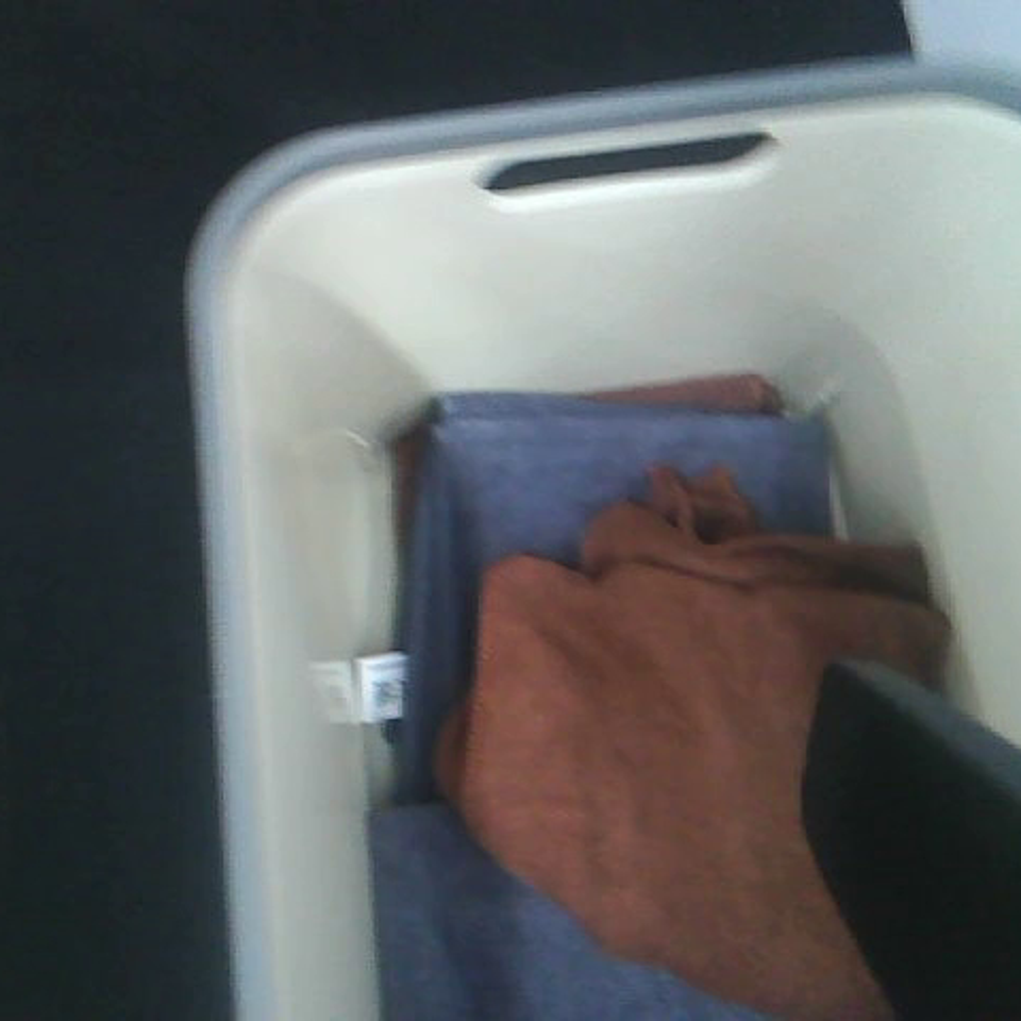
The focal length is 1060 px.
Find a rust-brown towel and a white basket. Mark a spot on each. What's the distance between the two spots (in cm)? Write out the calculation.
Rust-brown towel: at (622, 754), depth ≈ 33.6 cm
White basket: at (877, 260), depth ≈ 31.6 cm
Offset across the image ≈ 16.7 cm
Depth offset = 33.6 - 31.6 = 2.0 cm
Straight-line distance = √(offset across the image² + depth offset²) = √(16.7² + 2.0²) = 16.8 cm
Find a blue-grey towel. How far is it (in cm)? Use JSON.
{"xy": [475, 947], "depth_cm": 34.9}
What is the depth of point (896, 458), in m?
0.36
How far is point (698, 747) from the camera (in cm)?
33.2
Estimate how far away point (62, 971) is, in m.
0.42
